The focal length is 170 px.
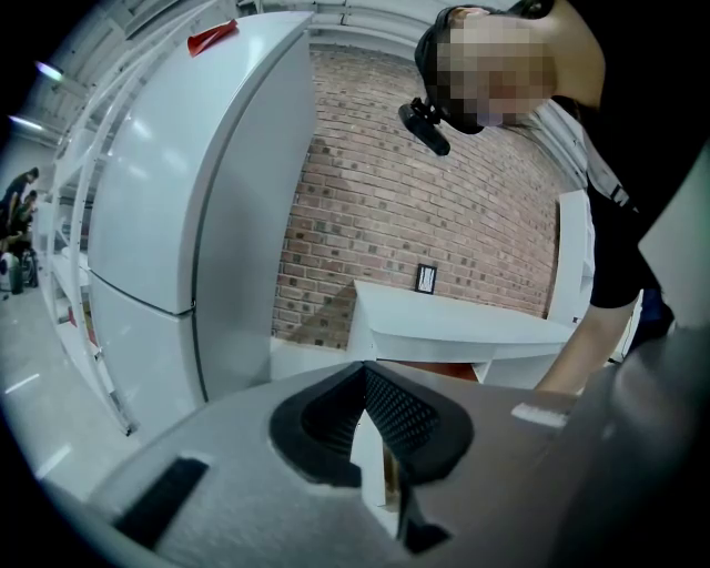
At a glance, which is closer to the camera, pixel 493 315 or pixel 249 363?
pixel 249 363

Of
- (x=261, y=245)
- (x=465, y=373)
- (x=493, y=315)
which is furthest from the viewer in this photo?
(x=493, y=315)

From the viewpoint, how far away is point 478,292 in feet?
3.019

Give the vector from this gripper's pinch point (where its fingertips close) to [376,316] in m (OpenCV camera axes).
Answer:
(0.025, 0.012, 0.194)

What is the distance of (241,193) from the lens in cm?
31.8

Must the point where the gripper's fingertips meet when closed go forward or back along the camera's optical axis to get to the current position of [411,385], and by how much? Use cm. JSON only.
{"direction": "back", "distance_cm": 3.9}

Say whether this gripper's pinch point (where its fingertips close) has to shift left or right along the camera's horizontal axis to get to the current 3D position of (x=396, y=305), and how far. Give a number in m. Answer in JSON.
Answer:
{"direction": "right", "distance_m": 0.094}

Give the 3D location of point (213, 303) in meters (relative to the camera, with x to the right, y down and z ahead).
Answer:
(-0.325, 0.049, 0.303)

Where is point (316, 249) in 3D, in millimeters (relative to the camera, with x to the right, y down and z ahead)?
(-205, -158, 790)

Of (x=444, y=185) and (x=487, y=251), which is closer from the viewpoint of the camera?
(x=444, y=185)

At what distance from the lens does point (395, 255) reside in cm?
83.6

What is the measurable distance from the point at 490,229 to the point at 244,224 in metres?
1.264

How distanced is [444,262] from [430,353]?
27.81 inches

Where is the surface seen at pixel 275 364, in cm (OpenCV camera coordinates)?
(-47.4, 47.5, 83.7)

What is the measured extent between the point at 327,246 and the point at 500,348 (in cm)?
76.0

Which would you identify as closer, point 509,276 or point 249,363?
point 249,363

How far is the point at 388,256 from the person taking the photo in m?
0.833

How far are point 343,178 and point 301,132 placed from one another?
0.978 feet

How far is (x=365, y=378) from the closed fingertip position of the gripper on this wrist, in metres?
0.016

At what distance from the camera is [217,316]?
0.326m

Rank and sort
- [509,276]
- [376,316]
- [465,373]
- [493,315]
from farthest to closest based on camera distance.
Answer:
[509,276] > [493,315] > [465,373] > [376,316]

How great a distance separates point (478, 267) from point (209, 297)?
4.038 feet

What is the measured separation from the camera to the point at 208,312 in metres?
0.285

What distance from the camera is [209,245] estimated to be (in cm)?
25.9

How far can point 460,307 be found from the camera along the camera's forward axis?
2.058ft

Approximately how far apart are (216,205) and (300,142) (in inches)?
19.96

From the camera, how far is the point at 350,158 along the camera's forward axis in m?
0.747
